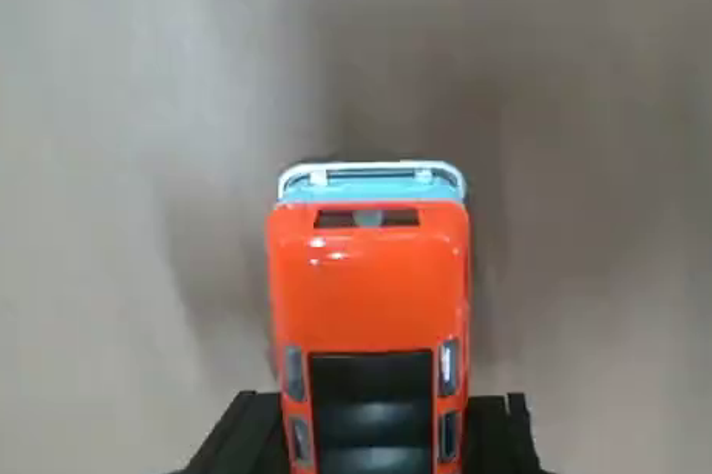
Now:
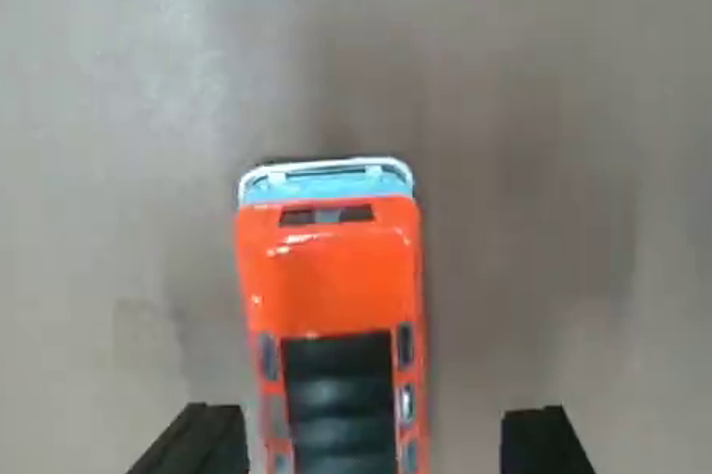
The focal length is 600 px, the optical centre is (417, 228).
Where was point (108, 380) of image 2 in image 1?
out of view
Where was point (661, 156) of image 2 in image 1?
out of view
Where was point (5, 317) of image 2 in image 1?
out of view
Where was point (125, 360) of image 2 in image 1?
out of view
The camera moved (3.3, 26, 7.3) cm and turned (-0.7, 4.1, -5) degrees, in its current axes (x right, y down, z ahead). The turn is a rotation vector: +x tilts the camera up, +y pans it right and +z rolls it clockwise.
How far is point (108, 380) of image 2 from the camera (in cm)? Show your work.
Same point in image 1: out of view, so can't triangulate
Depth by eye ≈ 19.9 cm
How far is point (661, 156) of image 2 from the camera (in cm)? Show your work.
Same point in image 1: out of view, so can't triangulate
Depth by eye ≈ 20.0 cm
